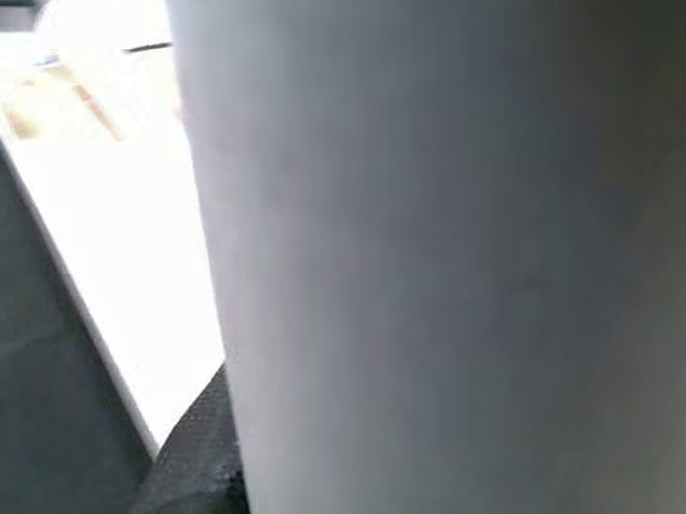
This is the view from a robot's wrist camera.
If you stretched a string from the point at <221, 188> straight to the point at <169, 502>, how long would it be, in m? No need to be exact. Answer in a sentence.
The real-world distance between the point at <221, 188> and the point at <169, 502> is approximately 0.04 m.

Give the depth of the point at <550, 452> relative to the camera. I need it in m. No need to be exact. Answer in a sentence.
The distance between the lens and the point at <550, 452> is 0.05 m.

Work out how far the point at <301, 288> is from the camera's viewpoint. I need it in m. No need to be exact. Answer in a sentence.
Relative to the camera, the point at <301, 288> sits at a depth of 0.05 m.

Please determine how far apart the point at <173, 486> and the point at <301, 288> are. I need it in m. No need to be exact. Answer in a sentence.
The straight-line distance between the point at <173, 486> and the point at <301, 288> is 0.03 m.

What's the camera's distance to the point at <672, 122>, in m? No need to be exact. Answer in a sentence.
The point at <672, 122> has a depth from the camera of 0.04 m.

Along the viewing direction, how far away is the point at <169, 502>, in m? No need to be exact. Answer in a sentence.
From the lens, the point at <169, 502> is about 0.06 m away.

